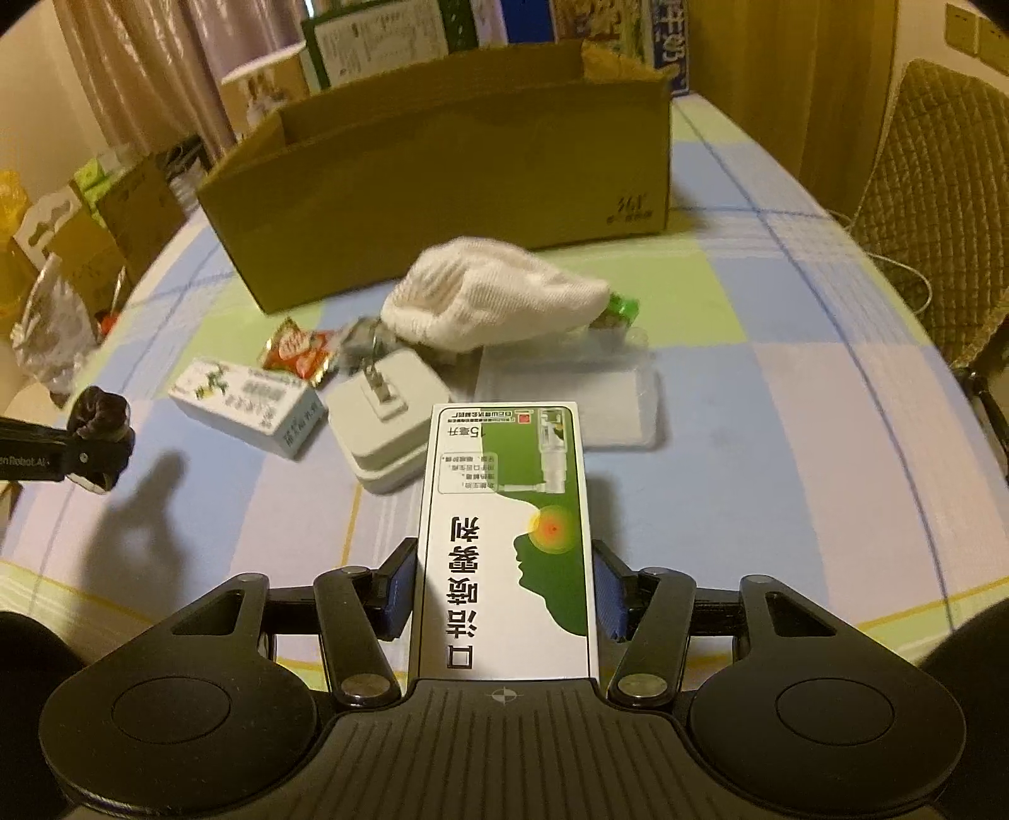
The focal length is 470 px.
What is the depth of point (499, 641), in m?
0.109
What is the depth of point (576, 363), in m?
0.266
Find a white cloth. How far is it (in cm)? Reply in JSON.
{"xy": [467, 294], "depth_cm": 20.5}
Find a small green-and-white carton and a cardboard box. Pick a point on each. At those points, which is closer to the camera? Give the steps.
Small green-and-white carton: pixel (502, 599), depth: about 11.6 cm
Cardboard box: pixel (530, 146), depth: about 26.9 cm
Depths: 11.6 < 26.9
Closer: small green-and-white carton
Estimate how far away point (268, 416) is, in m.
0.243
